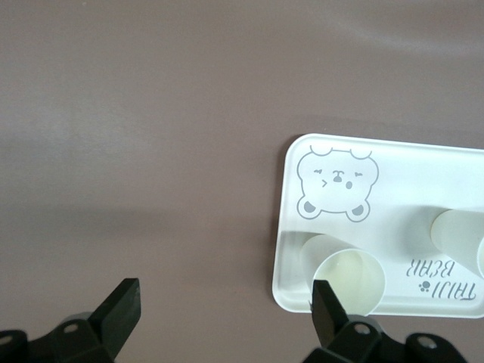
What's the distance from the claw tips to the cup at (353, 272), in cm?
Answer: roughly 24.0 cm
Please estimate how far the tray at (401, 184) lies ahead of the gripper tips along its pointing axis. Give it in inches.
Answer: roughly 8.1 in
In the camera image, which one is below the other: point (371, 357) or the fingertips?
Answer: point (371, 357)
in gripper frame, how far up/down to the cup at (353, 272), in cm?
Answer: down by 6.0 cm
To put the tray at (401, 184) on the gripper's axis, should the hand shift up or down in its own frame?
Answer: up
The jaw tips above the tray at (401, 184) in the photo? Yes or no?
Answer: no
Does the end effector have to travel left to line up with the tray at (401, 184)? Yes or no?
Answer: no
